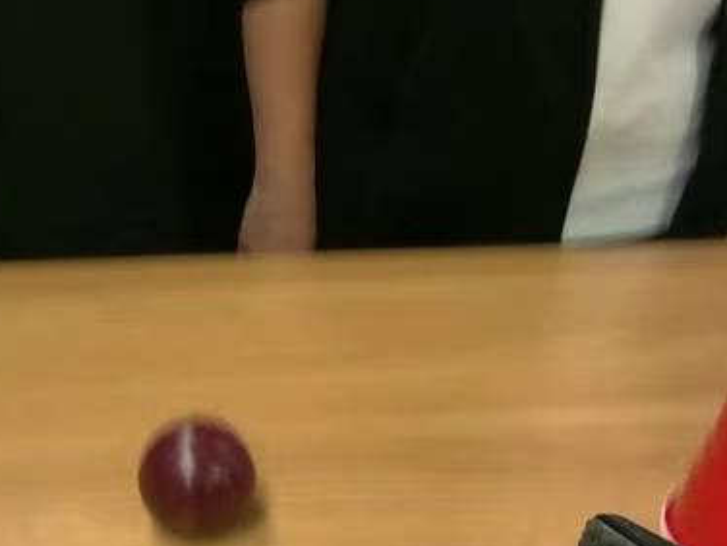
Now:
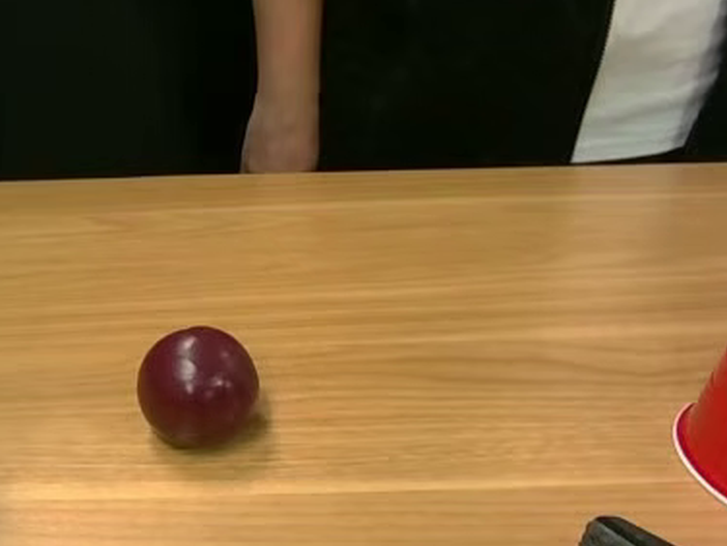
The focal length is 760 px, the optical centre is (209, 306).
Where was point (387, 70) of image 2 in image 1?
[379, 156]
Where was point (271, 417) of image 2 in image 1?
[269, 504]
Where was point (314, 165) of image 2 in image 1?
[311, 244]
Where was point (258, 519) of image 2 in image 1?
out of view
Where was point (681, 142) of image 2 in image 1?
[667, 221]
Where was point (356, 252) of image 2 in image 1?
[351, 336]
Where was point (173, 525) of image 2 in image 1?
out of view
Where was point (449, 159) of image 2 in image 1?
[441, 240]
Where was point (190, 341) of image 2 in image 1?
[190, 433]
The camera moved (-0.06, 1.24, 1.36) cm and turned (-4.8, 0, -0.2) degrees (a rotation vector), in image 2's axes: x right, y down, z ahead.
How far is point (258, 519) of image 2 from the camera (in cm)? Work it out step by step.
Same point in image 1: out of view, so can't triangulate
Depth ~ 29.8 cm
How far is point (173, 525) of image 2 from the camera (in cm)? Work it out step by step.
Same point in image 1: out of view, so can't triangulate
Depth ~ 29.7 cm
